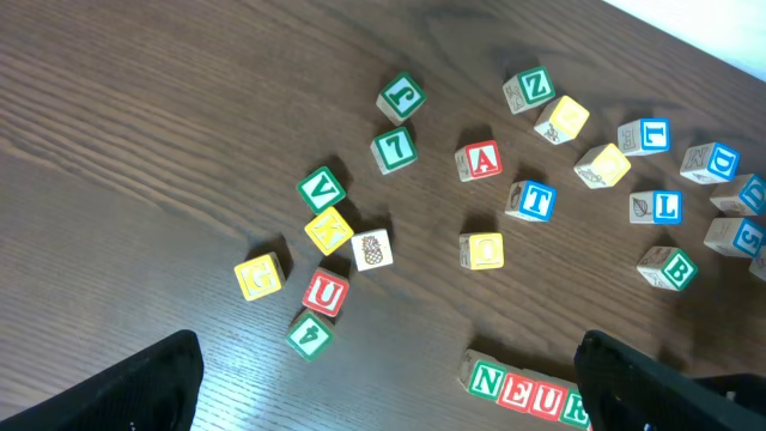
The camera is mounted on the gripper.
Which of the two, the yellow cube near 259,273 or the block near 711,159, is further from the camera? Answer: Probably the block.
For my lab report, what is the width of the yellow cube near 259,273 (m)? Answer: I'd say 0.035 meters.
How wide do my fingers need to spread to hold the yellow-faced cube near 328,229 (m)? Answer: My estimate is 0.029 meters.
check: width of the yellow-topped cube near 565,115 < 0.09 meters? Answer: Yes
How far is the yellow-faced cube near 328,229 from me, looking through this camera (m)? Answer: Roughly 0.320 meters from the viewpoint.
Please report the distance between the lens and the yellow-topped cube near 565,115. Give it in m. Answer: Roughly 0.350 meters.
